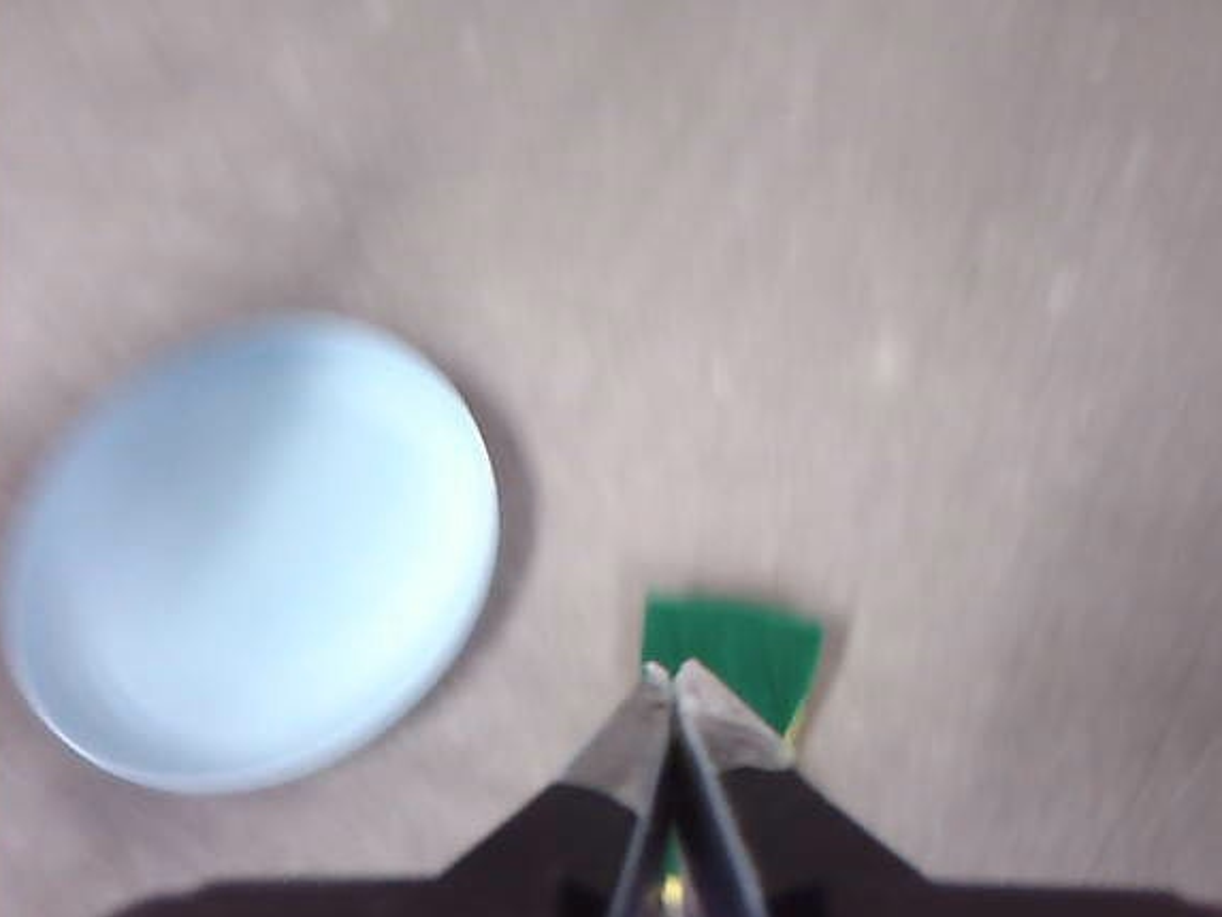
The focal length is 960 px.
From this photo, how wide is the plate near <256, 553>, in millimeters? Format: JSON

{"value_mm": 200}

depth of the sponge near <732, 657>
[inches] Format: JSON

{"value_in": 13.6}

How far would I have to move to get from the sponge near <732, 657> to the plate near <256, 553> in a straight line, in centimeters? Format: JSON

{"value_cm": 21.2}

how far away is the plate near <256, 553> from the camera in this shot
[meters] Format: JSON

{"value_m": 0.411}

